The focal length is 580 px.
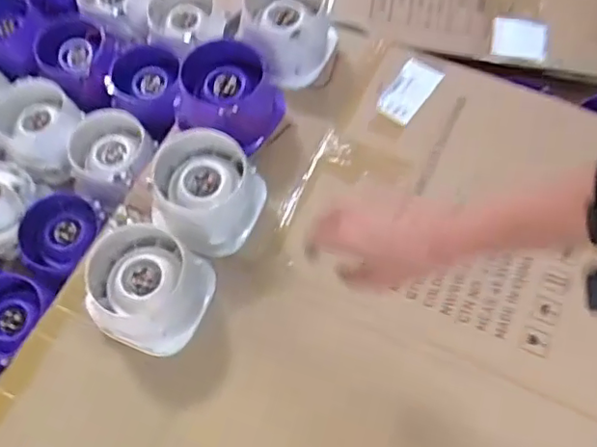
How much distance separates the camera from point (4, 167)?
850mm

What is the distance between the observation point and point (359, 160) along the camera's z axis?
79.5 cm

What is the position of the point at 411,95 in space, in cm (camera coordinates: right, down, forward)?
(16.2, -18.4, 83.7)

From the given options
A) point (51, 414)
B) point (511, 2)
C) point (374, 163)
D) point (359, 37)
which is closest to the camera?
point (51, 414)

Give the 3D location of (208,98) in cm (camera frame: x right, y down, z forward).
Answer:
(-12.2, -16.9, 77.9)

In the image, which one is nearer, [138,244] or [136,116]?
[138,244]

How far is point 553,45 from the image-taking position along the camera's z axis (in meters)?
1.35

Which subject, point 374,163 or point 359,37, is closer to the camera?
point 374,163

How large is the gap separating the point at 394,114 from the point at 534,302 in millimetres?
322

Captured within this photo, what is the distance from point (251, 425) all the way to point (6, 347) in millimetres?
339

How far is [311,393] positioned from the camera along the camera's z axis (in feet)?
2.28

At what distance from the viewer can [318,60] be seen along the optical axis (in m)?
0.83

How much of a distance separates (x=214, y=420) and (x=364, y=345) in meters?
0.20

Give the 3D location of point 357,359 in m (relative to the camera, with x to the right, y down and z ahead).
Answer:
(0.070, 0.162, 0.690)

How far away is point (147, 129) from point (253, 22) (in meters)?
0.23

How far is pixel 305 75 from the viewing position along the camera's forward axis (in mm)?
843

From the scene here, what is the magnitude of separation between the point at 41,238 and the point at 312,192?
1.266 feet

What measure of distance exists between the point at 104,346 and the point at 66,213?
219mm

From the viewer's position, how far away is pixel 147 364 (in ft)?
2.28

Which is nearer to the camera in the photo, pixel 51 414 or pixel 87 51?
pixel 51 414

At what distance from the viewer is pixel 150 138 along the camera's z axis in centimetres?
87.1

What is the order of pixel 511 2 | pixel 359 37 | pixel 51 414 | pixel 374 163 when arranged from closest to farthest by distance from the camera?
pixel 51 414, pixel 374 163, pixel 359 37, pixel 511 2

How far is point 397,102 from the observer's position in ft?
2.74
